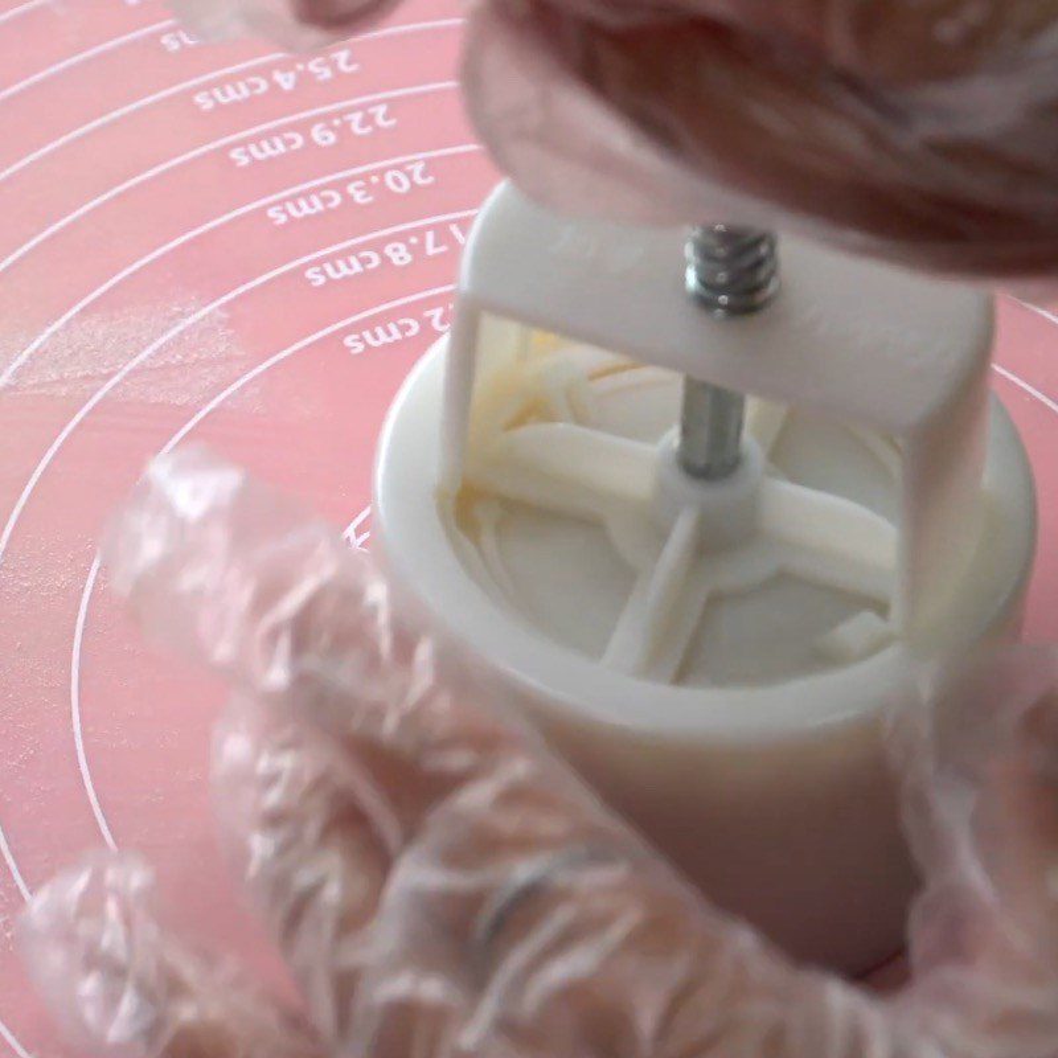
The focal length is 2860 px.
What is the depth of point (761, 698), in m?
0.261
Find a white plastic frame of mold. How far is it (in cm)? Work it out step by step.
Pixel: (733, 746)
Edge pixels: (601, 222), (886, 952)
Size in the image = √((886 − 601)² + (952 − 222)²) = 784 px
Real size ≈ 7.2 cm
Distance from the camera = focal length × real size / size in the image = 2860 × 7.2 / 784 = 26.3 cm
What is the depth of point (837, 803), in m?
0.264
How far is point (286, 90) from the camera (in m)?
0.371
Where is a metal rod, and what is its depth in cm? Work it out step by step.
Pixel: (725, 295)
Edge pixels: (704, 478), (738, 229)
Size in the image = √((738 − 704)² + (478 − 229)²) = 251 px
Real size ≈ 2.3 cm
Distance from the camera = focal length × real size / size in the image = 2860 × 2.3 / 251 = 26.2 cm
